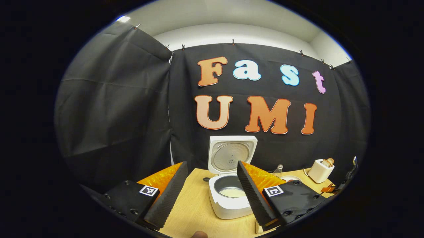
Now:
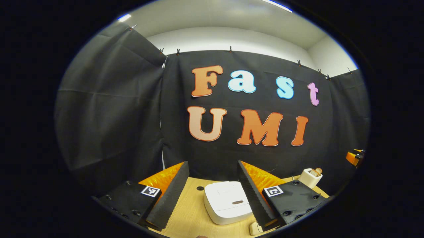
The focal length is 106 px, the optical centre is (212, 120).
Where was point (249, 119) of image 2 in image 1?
[256, 105]
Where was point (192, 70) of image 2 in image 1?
[198, 62]
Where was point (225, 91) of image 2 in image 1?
[230, 79]
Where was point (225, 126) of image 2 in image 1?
[232, 113]
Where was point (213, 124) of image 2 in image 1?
[220, 112]
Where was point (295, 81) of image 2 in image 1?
[299, 69]
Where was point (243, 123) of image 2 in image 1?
[250, 110]
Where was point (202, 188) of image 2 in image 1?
[208, 180]
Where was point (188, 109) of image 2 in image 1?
[196, 98]
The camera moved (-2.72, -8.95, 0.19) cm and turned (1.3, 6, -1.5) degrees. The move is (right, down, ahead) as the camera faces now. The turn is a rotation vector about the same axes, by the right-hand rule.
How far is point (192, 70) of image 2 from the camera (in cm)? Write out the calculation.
Match in image 1: (198, 62)
Lens distortion: too large to triangulate
Depth: about 84.8 cm
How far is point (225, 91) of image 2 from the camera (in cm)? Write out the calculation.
Match in image 1: (230, 79)
Lens distortion: too large to triangulate
Depth: about 81.1 cm
